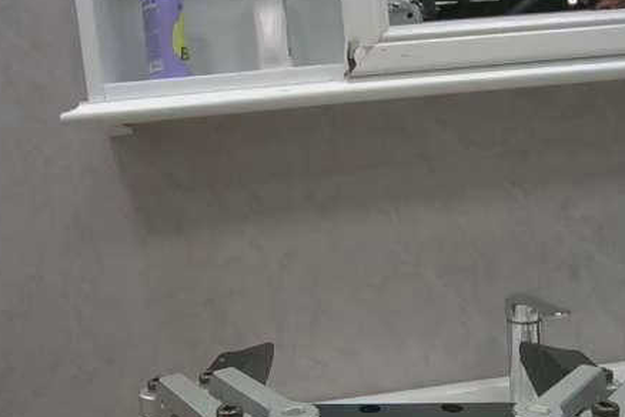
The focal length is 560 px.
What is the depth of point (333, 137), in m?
0.703
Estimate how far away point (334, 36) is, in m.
0.698
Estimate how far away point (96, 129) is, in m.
0.680
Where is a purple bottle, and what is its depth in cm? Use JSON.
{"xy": [161, 4], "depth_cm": 59.4}
